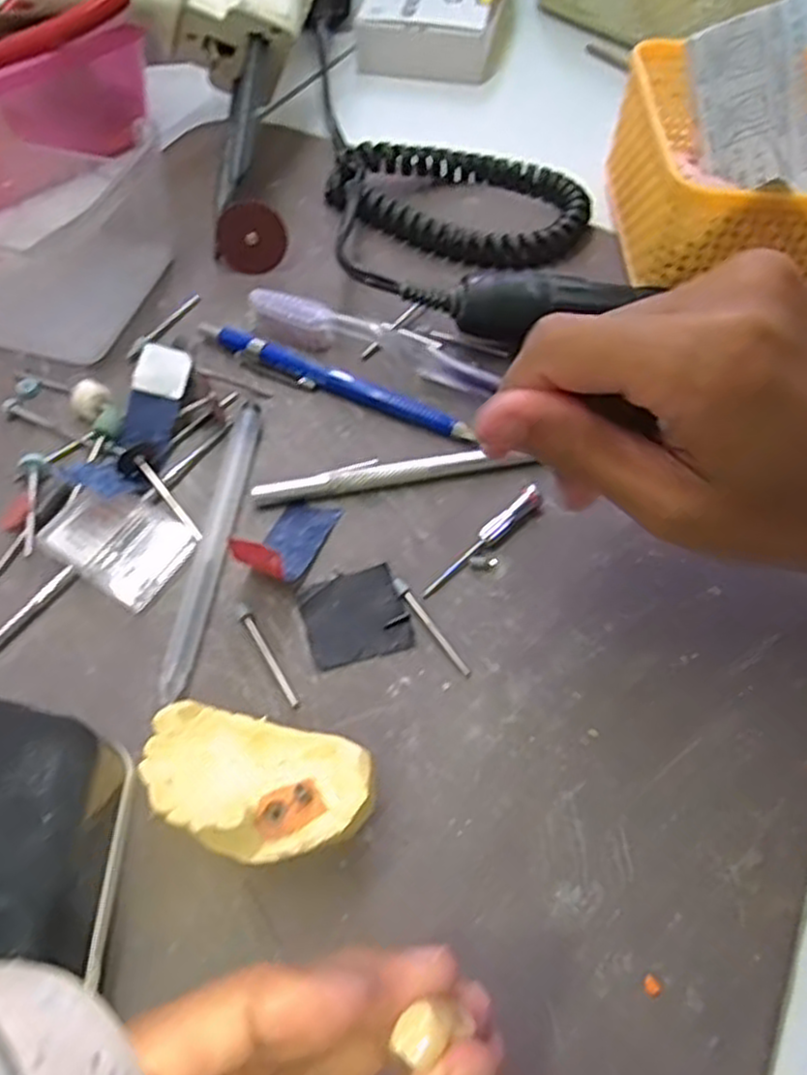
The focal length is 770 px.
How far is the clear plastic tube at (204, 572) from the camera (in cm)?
27.6
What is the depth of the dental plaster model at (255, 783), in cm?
21.9
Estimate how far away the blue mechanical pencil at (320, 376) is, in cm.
32.0
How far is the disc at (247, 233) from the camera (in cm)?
35.8
